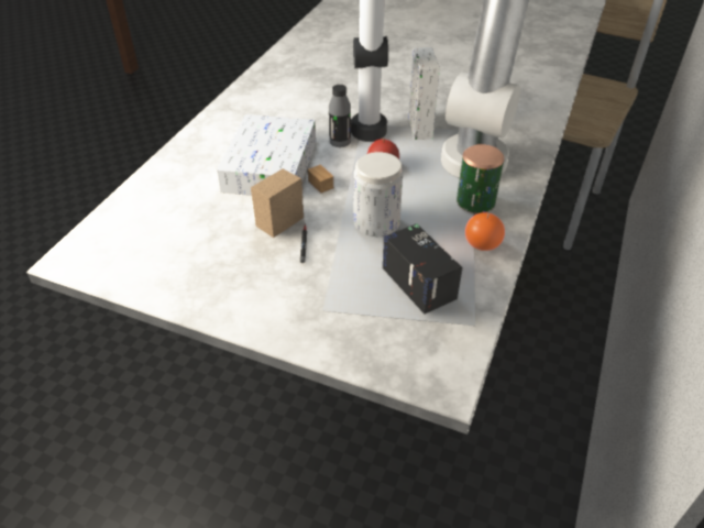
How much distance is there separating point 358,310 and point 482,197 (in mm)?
335

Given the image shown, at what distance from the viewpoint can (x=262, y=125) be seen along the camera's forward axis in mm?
1347

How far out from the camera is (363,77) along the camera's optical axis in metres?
1.316

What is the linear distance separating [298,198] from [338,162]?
0.209m

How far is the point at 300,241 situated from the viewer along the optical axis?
3.834ft

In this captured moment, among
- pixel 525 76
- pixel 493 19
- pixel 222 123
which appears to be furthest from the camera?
pixel 525 76

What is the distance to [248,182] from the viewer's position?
4.076ft

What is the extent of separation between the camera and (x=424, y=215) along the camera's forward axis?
4.005 ft

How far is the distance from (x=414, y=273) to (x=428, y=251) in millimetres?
48

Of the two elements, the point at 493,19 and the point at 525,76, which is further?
the point at 525,76

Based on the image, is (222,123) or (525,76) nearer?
(222,123)

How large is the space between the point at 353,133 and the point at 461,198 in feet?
1.046

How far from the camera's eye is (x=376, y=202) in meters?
1.115

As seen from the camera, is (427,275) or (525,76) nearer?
(427,275)

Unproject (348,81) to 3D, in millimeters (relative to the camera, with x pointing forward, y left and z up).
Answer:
(1598, 10, 451)

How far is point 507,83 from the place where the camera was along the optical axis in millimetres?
1203

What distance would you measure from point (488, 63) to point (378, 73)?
0.240m

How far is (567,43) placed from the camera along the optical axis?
1.741 m

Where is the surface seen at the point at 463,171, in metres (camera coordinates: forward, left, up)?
(1.179, -0.202, 0.169)

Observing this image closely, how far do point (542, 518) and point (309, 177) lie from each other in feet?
3.450

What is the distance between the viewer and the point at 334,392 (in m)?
1.915

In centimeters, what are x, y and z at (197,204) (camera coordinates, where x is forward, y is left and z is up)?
(124.8, 30.2, 11.7)

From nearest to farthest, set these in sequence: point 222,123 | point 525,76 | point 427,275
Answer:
1. point 427,275
2. point 222,123
3. point 525,76
